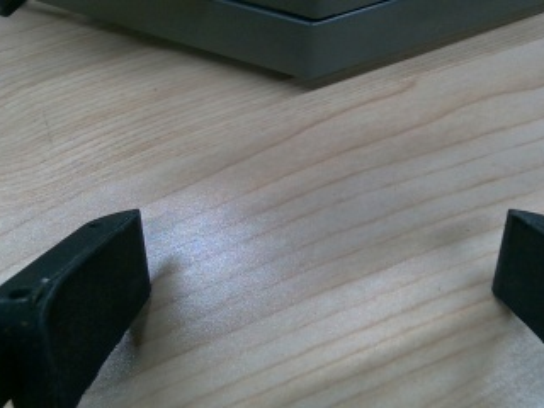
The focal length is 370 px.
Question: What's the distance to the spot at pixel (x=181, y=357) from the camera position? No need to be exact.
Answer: About 109 mm

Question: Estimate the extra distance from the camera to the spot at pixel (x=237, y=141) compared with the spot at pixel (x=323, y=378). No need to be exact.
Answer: About 42 mm

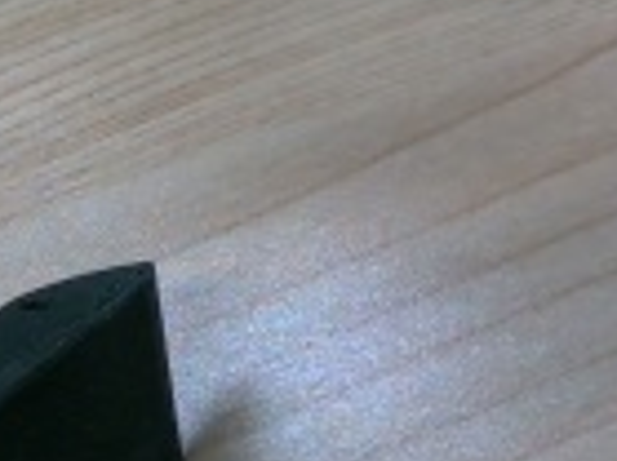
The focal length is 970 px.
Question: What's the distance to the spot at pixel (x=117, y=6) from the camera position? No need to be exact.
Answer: About 163 mm

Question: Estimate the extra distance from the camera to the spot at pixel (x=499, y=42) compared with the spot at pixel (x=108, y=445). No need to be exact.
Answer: About 56 mm

